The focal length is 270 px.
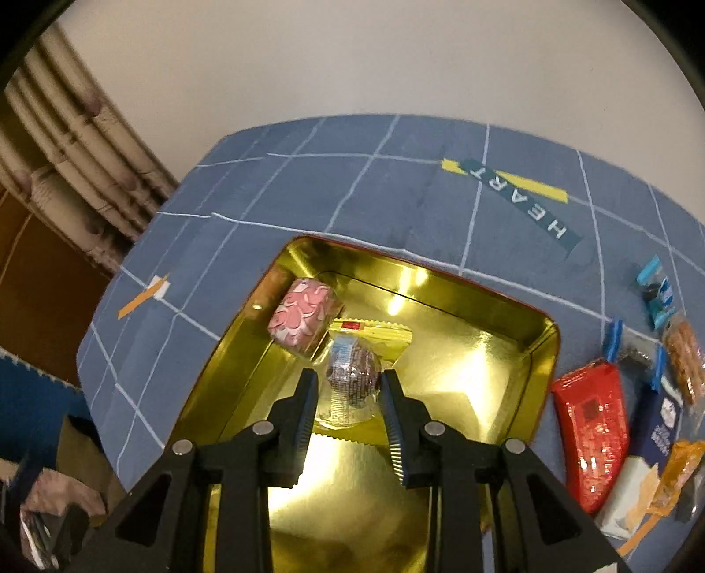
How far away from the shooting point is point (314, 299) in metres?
0.177

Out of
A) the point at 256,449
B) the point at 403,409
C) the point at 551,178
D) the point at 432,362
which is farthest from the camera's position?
the point at 551,178

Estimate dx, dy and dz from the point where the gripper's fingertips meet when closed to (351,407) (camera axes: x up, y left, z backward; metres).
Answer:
(-0.009, -0.001, 0.016)

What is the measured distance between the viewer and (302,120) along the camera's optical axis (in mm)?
378

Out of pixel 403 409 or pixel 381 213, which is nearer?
pixel 403 409

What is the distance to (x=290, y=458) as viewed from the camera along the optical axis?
0.070 meters

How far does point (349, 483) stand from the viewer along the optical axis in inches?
5.57

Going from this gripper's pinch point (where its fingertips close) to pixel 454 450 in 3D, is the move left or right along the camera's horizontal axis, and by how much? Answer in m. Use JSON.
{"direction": "right", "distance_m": 0.030}

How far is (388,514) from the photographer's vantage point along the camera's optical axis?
12.6 centimetres

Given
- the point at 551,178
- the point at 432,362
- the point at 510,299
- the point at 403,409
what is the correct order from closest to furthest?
the point at 403,409
the point at 510,299
the point at 432,362
the point at 551,178

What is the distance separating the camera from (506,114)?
23.0 cm

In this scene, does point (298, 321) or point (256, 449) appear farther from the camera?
point (298, 321)

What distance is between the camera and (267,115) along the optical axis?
401 millimetres

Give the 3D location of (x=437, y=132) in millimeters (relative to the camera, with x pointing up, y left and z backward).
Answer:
(210, -110, -269)

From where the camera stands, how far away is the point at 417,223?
0.215 metres

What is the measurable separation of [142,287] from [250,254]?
20.2cm

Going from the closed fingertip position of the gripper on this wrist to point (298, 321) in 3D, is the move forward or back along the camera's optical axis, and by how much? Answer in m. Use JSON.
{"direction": "forward", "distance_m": 0.044}

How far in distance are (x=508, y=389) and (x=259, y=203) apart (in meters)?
0.306

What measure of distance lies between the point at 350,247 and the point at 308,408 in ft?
0.322

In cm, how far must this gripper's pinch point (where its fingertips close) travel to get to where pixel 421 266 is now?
6.9

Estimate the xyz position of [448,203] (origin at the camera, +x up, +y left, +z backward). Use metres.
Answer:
(0.090, -0.089, -0.216)

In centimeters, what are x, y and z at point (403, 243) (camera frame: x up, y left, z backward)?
(4.9, -4.5, -20.9)

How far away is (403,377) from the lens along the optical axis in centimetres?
16.3

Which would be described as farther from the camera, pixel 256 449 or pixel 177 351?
pixel 177 351

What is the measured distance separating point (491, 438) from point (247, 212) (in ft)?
1.047

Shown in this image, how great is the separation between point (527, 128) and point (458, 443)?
0.363 m

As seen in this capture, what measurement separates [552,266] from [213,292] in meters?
0.304
